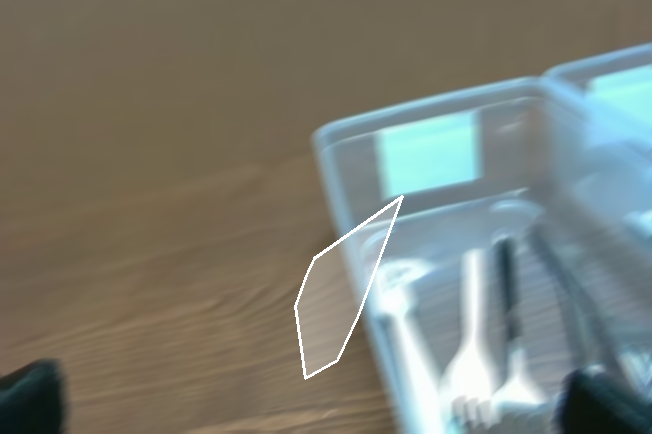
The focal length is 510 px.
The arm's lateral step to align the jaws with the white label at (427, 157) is 9.2 cm to the right.
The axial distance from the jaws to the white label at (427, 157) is 32.5 cm.
